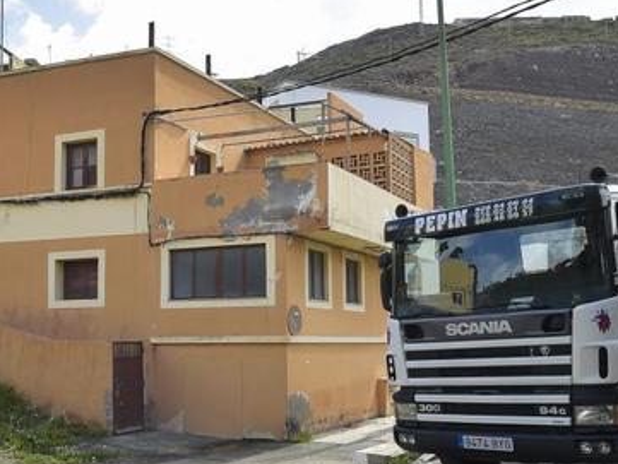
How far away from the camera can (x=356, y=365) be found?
58.5ft

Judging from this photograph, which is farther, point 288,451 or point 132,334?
point 132,334

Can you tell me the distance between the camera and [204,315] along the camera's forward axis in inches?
623

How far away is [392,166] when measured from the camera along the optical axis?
19990 millimetres

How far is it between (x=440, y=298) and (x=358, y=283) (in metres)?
10.5

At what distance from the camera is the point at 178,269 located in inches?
641

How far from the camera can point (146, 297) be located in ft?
54.0

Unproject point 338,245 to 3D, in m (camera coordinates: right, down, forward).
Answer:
(0.58, 0.29, 17.25)

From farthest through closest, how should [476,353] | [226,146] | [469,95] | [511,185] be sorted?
[469,95] → [511,185] → [226,146] → [476,353]

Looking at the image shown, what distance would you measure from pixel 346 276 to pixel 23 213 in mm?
7043

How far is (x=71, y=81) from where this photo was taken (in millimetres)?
17972

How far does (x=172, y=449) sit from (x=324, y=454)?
270 centimetres

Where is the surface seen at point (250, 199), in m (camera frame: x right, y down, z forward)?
(-1.08, -0.59, 15.65)

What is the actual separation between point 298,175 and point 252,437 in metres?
4.83

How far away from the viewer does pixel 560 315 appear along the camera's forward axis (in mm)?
7294

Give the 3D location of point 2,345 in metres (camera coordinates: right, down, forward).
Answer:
(-5.96, 2.20, 16.19)

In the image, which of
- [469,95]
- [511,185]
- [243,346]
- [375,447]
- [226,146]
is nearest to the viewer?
[375,447]

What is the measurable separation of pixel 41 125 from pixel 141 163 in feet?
9.18

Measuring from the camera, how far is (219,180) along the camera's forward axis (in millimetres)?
15963

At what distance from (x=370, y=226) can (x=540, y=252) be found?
959 centimetres

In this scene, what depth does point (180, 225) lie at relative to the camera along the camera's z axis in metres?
16.2

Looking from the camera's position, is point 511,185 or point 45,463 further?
point 511,185

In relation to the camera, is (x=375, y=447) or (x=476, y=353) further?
(x=375, y=447)
